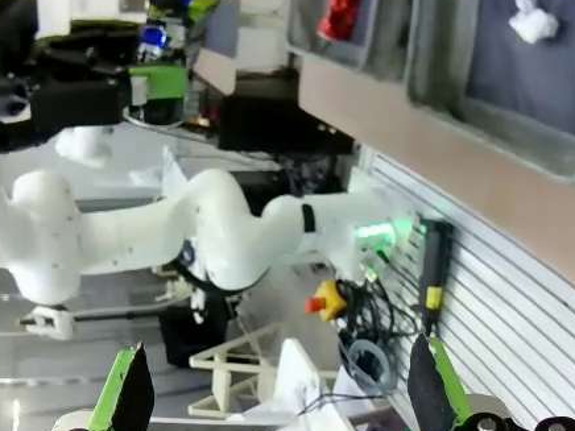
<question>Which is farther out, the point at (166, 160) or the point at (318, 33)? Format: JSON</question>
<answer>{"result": "point at (166, 160)"}</answer>
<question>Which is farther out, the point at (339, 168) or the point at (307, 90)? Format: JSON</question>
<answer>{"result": "point at (339, 168)"}</answer>
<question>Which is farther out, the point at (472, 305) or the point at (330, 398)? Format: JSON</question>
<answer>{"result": "point at (330, 398)"}</answer>
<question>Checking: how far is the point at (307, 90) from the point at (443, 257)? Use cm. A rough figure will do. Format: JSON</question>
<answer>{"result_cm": 44}</answer>
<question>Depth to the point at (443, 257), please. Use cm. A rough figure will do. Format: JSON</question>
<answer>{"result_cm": 83}</answer>
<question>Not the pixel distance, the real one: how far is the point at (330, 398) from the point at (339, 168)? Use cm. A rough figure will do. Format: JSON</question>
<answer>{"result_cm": 170}</answer>
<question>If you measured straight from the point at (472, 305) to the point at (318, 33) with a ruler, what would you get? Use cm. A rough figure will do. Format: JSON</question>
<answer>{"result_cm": 56}</answer>
